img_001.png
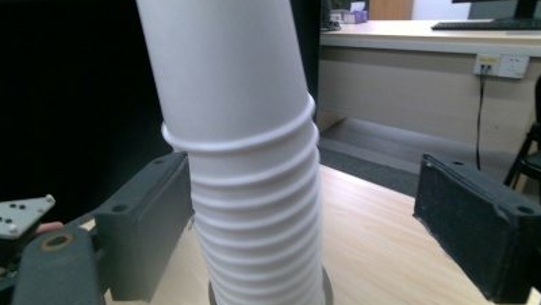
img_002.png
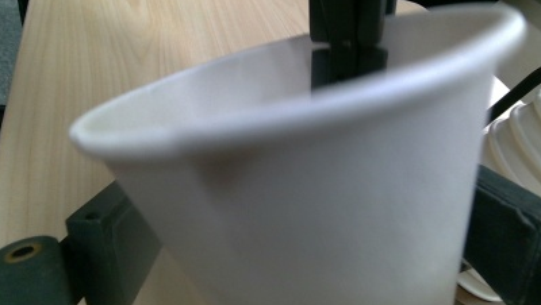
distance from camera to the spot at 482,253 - 7.0 cm
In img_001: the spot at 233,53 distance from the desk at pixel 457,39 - 146.6 cm
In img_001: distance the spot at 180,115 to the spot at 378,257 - 36.0 cm
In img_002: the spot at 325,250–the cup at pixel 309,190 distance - 1.2 cm
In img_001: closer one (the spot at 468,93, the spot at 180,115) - the spot at 180,115
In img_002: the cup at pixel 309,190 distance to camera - 4.4 cm
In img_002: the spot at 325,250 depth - 4.9 cm
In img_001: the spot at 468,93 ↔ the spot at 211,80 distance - 153.5 cm
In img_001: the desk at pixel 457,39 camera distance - 125.0 cm
